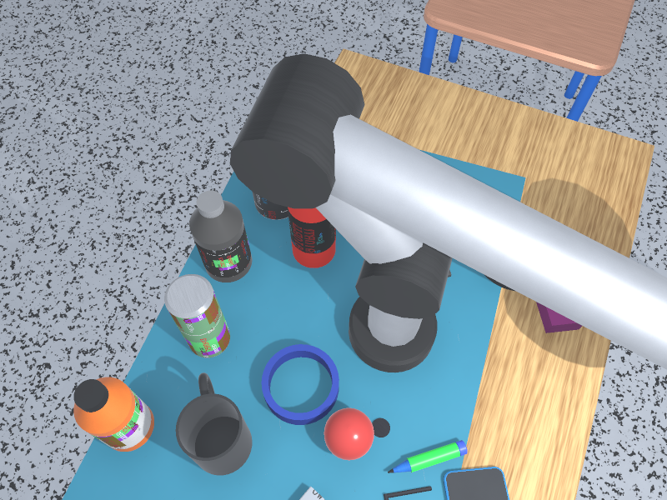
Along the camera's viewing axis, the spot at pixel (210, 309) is 0.65 metres out.
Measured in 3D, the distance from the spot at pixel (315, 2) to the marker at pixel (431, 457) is 1.78 metres.
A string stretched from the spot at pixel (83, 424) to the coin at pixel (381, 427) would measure 0.33 metres.
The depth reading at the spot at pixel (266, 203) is 0.81 metres.
